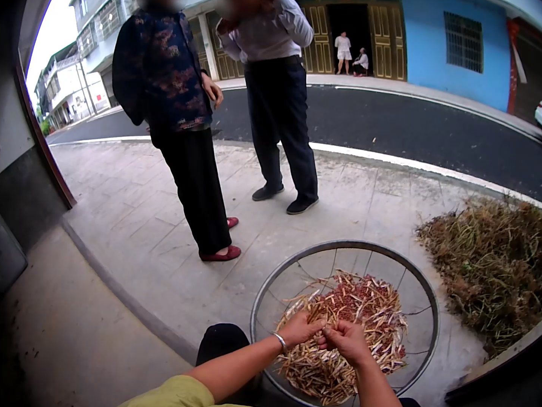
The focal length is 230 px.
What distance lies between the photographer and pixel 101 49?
20.018 ft

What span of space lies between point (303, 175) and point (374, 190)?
0.64 m

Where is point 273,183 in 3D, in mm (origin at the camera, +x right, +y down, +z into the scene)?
(19, -138, 1608)

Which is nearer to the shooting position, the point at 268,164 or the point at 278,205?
the point at 268,164

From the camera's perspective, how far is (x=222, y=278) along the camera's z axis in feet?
3.82

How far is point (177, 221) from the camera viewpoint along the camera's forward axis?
1.62 m

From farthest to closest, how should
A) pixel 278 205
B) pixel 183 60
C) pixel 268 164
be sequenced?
1. pixel 278 205
2. pixel 268 164
3. pixel 183 60

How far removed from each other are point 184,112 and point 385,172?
167.2 centimetres

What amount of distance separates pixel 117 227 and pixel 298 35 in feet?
5.99

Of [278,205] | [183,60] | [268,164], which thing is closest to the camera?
[183,60]

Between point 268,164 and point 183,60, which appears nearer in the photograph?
point 183,60

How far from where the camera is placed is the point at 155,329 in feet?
3.14

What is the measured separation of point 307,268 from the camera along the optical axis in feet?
3.83

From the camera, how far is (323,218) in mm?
1454

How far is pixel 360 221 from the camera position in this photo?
4.524 ft

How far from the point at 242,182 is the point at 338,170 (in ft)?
2.65

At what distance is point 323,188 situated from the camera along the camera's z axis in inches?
68.42

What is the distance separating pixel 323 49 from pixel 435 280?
8479 mm

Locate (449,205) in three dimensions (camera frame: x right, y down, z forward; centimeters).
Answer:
(133.6, 0.1, 136.8)

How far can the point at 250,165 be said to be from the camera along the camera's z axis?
211.4 centimetres

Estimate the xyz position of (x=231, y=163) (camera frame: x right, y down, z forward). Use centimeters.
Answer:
(-37.8, -38.7, 222.2)

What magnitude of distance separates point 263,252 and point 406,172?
1445mm
